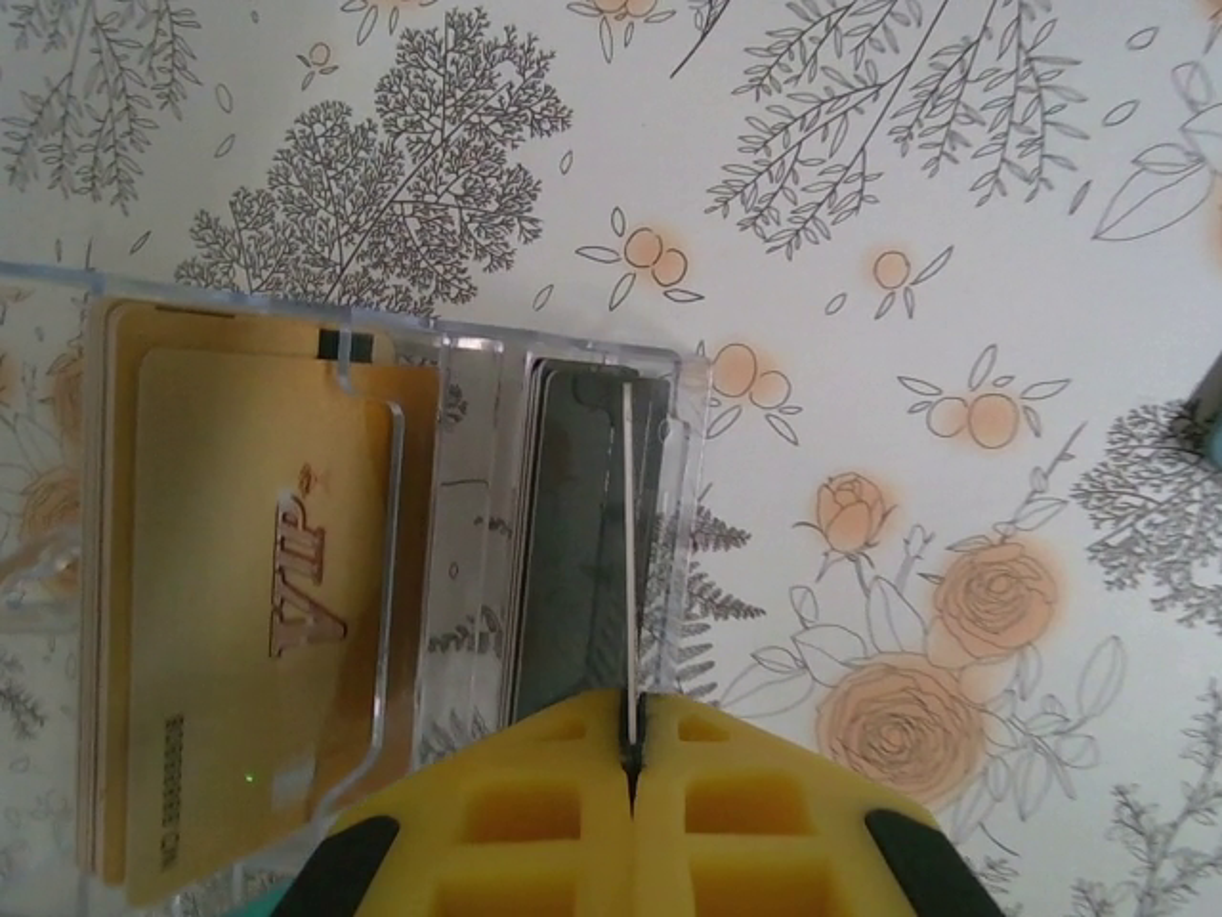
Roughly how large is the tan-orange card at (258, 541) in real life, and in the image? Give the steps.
Actual size ≈ 8.4 cm
Edges: (245, 855), (266, 357)
Size in the image = sqrt((266 - 245)^2 + (855 - 357)^2) = 498 px
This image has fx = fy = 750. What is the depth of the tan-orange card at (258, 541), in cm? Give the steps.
Distance from the camera = focal length * actual size / size in the image = 750 * 8.4 / 498 = 12.7 cm
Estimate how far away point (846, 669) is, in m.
0.185
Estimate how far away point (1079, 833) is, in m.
0.179
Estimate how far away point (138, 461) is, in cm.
10.2
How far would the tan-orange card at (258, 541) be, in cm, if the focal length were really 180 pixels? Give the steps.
Distance from the camera = focal length * actual size / size in the image = 180 * 8.4 / 498 = 3.0 cm
